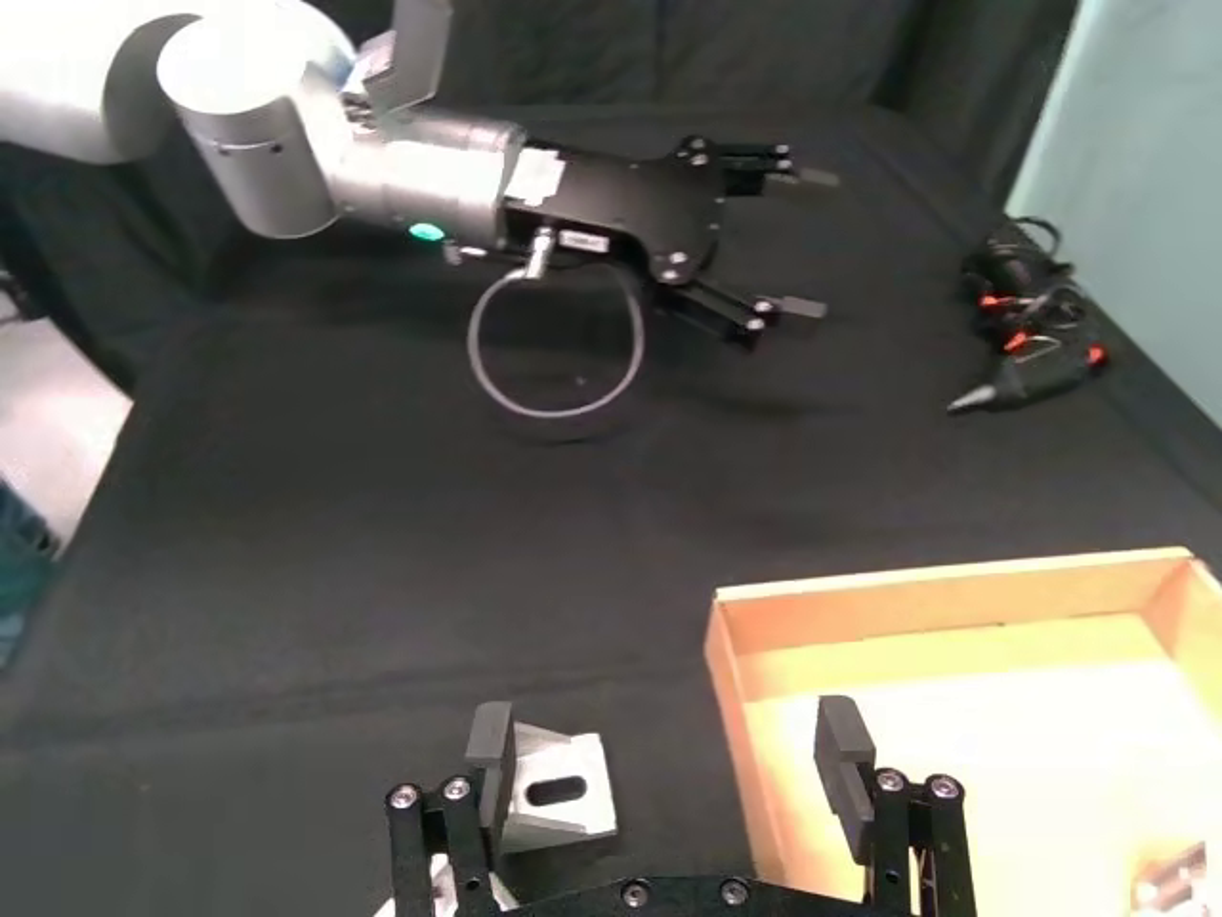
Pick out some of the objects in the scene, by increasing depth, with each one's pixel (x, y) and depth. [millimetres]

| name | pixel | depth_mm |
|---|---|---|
| shiny metal part | [545, 757] | 270 |
| orange open box | [1075, 703] | 298 |
| shiny metal part | [264, 119] | 306 |
| shiny metal part | [451, 172] | 322 |
| shiny metal part | [543, 245] | 331 |
| white panel | [62, 419] | 1398 |

